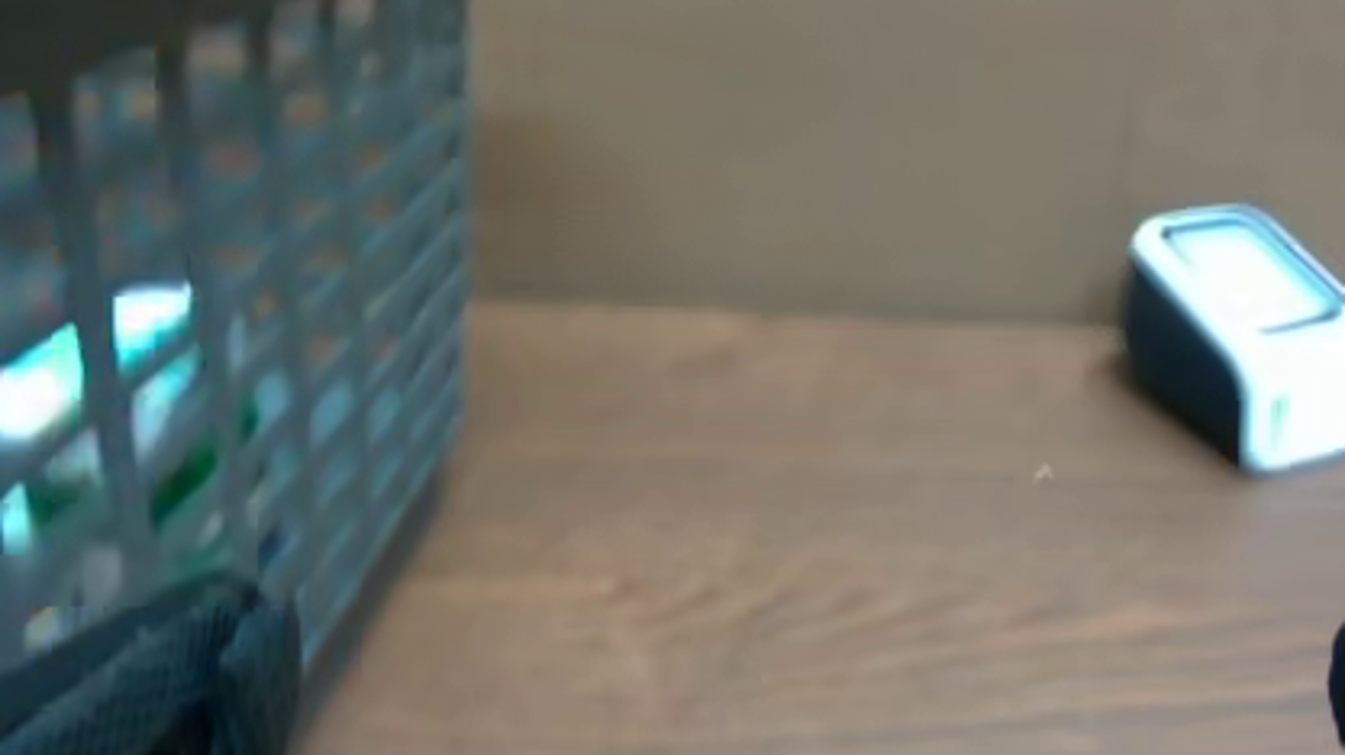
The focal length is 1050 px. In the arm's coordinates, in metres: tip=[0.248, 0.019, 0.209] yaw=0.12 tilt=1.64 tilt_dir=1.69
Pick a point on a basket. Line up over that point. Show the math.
Basket: at (98, 230)
Spot straight below the gripper: below the picture
Error right in the picture ≈ -0.136 m
Error up in the picture ≈ 0.121 m
Picture right, in the arm's axes = (cos(yaw), sin(yaw)) = (cos(0.12), sin(0.12)) = (0.993, 0.120)
Picture up, in the arm's axes = (-sin(yaw), cos(yaw)) = (-0.120, 0.993)
Move = error right × picture right + error up × picture up = -0.136 × (0.993, 0.120) + 0.121 × (-0.120, 0.993) = (-0.150, 0.104) m
Target = tip + move = (0.248, 0.019) + (-0.150, 0.104) = (0.098, 0.123) m
Distance to move = √((-0.150)² + 0.104²) = 0.183 m
Lined up before moving (within 0.02 m)? 0.183 ≥ 0.02, so no
